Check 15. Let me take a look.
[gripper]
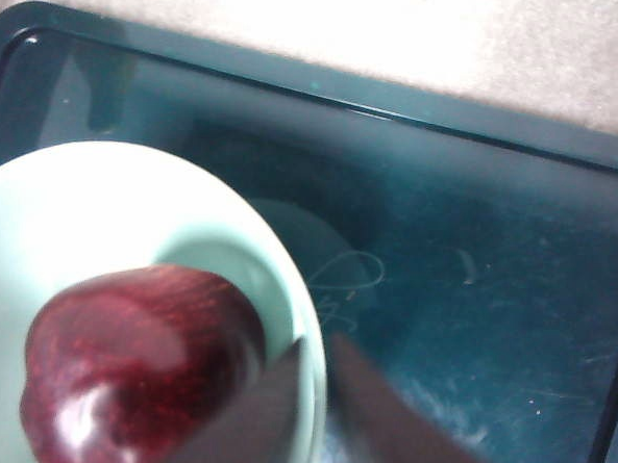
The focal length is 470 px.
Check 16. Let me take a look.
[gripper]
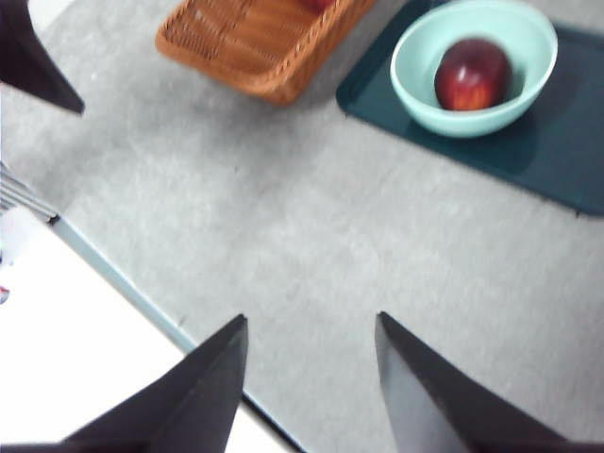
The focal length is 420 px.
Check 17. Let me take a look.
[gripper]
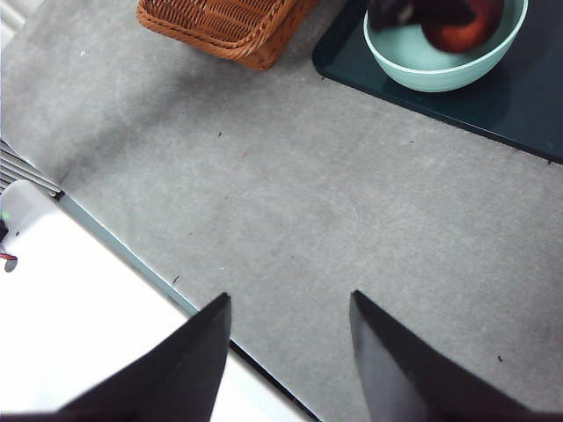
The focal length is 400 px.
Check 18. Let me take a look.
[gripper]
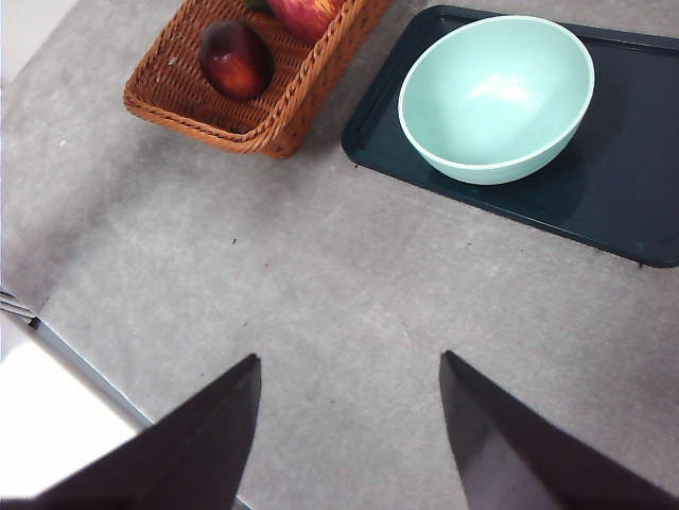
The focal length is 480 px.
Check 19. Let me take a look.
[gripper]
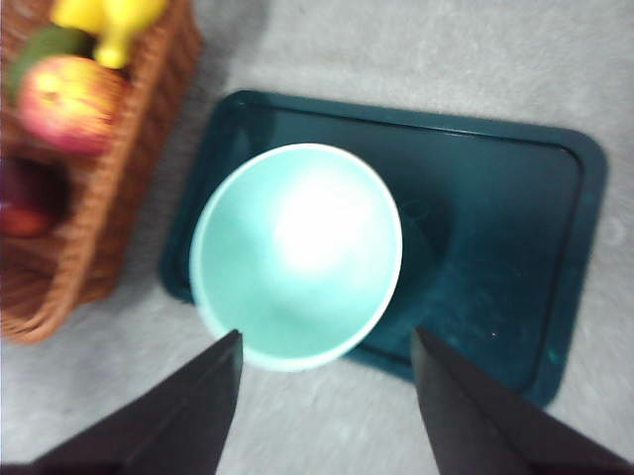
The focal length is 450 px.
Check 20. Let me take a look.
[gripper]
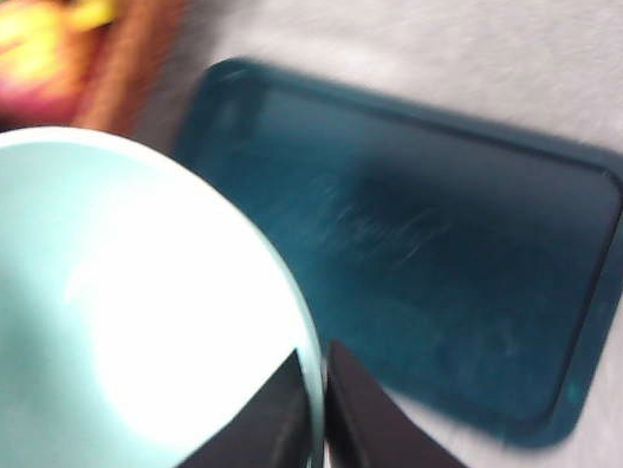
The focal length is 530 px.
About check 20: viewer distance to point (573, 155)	10.9 inches
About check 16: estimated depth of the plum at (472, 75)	12.8 inches
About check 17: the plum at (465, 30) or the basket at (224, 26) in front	the plum
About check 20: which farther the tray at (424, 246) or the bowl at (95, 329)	the tray
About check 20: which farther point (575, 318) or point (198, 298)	point (575, 318)
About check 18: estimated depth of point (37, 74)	25.0 inches
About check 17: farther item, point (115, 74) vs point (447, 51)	point (115, 74)
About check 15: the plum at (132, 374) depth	4.1 inches
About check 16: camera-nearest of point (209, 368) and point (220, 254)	point (209, 368)
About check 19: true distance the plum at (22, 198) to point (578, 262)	14.4 inches
